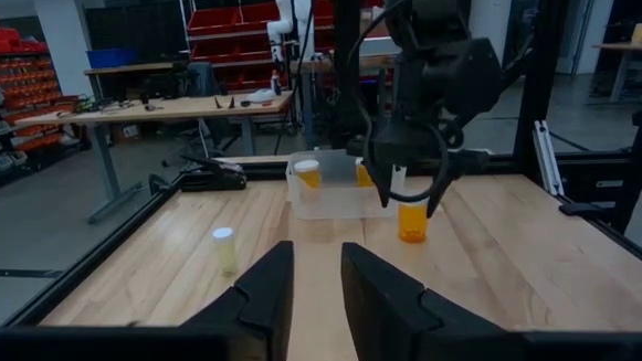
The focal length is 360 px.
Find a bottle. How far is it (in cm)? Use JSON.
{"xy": [411, 223], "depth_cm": 50.2}
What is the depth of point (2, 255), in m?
2.272
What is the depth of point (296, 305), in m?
0.411
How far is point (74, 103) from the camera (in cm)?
276.3
